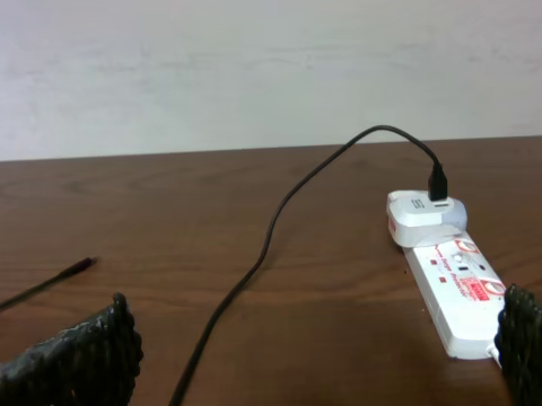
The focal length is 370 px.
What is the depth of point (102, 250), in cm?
39.8
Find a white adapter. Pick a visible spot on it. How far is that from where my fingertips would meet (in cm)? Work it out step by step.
Where the fingertips would meet: at (309, 335), depth: about 9.5 cm
White adapter: at (461, 285), depth: about 29.7 cm
Forward = object depth - fingertip depth = 29.7 - 9.5 = 20.2 cm
Right of the fingertips: about 12.3 cm
Down from the fingertips: about 3.4 cm
Total distance = sqrt(forward^2 + right^2 + down^2) = sqrt(20.2^2 + 12.3^2 + 3.4^2) = 23.9 cm
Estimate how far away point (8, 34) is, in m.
0.514
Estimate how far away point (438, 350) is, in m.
0.274
